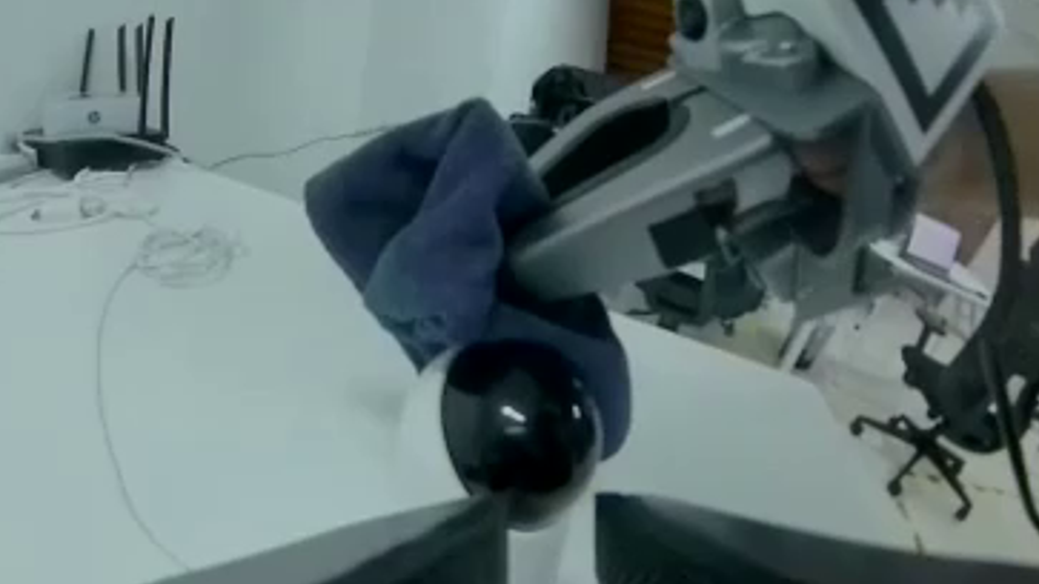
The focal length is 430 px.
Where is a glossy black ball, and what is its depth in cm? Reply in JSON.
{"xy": [519, 416], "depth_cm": 11.5}
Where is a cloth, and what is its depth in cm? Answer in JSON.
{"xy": [422, 244], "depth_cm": 10.7}
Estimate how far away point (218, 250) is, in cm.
35.8
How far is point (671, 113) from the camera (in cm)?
14.3
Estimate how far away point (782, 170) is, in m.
0.109
